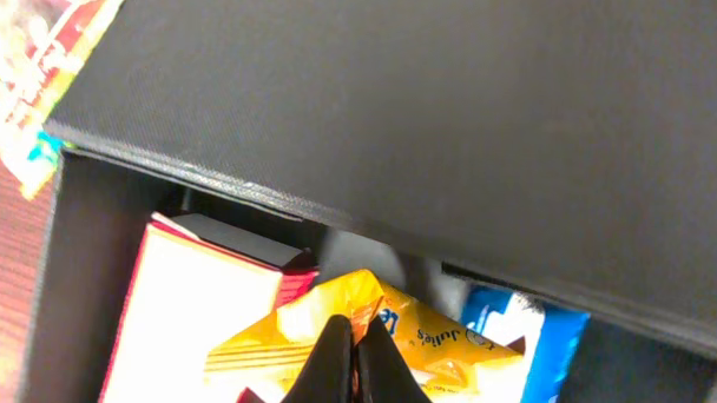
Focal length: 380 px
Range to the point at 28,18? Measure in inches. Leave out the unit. 6.4
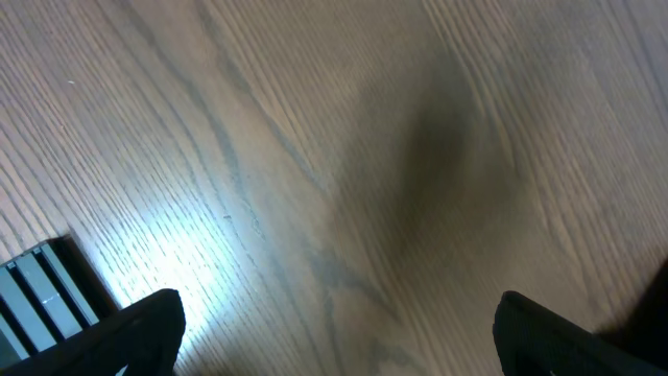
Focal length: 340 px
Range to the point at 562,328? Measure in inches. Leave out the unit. 2.7
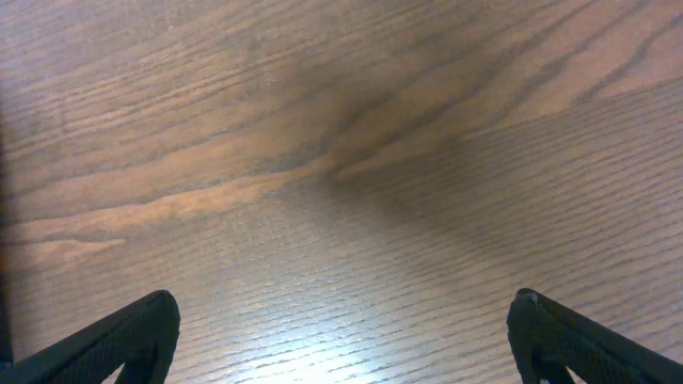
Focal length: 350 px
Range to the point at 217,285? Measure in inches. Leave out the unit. 8.0
